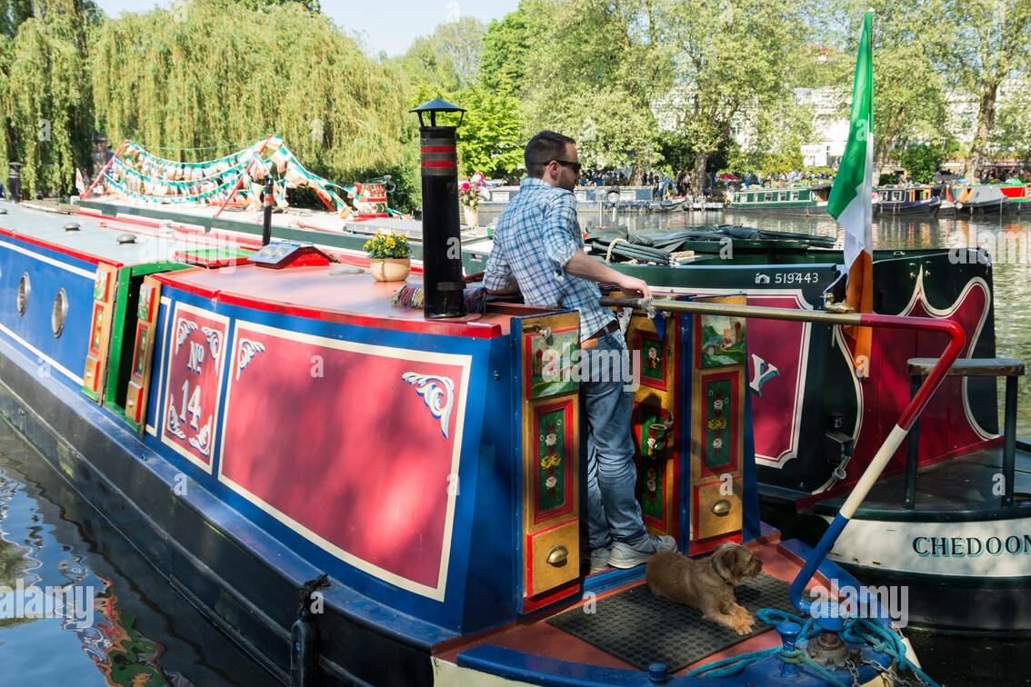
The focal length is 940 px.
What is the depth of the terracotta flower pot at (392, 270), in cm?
584.4
